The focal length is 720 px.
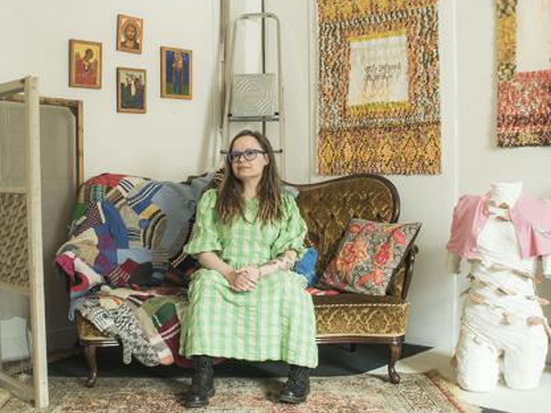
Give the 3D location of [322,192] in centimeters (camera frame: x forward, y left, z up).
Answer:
(415, -27, 8)

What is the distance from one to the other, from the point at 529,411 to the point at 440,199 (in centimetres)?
140

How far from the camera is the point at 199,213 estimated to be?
332 centimetres

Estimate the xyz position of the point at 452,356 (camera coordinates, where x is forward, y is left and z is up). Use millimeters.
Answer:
(3896, -928, -790)

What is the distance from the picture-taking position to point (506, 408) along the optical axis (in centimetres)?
307

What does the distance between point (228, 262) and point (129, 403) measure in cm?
74

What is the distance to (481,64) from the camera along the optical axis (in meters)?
3.96

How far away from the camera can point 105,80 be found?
416 centimetres

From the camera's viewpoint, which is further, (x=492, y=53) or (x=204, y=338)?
(x=492, y=53)

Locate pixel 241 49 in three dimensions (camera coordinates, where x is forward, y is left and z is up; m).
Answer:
(4.74, 0.22, 1.03)

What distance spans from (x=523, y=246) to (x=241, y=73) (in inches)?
85.9

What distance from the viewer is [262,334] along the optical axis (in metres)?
3.06

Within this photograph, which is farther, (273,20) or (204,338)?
(273,20)

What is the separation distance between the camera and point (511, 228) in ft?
11.0

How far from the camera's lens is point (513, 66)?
3830 mm

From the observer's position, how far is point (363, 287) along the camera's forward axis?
3556 mm

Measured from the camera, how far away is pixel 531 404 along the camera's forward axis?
312cm

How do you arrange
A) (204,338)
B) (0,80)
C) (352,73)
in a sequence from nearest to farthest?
(204,338) → (0,80) → (352,73)

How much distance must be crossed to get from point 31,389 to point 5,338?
0.51 metres

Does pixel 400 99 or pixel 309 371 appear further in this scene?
pixel 400 99

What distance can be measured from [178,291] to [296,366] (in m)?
0.76

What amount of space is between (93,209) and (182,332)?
93 cm

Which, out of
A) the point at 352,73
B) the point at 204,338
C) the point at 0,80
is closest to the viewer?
the point at 204,338
